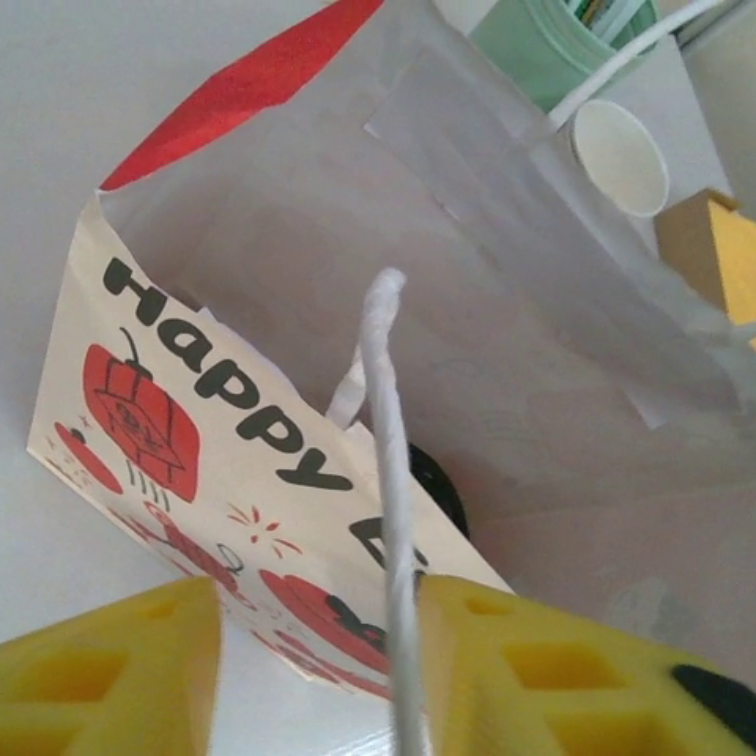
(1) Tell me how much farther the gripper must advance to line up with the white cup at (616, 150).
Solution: 0.369 metres.
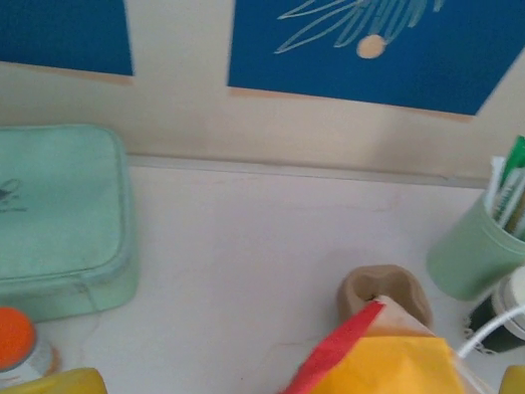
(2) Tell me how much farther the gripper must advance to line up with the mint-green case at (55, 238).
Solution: 0.306 metres.
